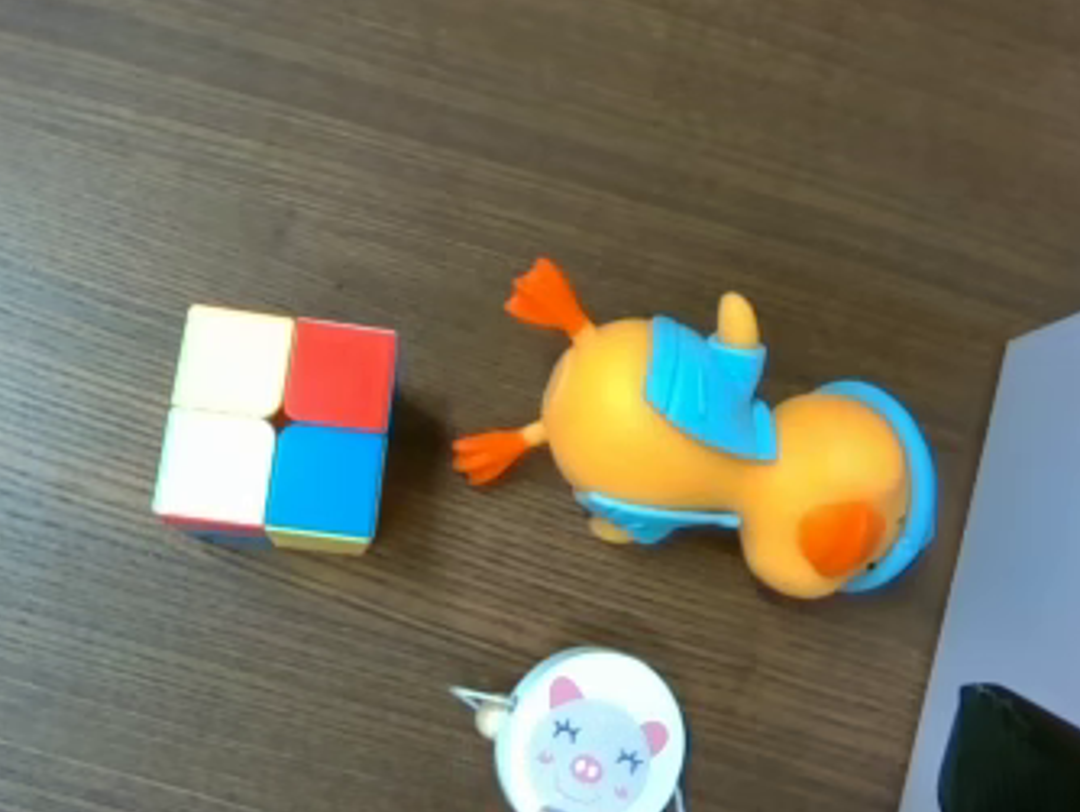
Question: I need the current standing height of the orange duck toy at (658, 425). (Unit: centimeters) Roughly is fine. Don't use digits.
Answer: five centimetres

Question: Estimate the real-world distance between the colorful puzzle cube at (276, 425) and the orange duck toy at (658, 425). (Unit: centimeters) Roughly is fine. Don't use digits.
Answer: nine centimetres

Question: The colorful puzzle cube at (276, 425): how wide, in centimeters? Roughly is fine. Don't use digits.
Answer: five centimetres

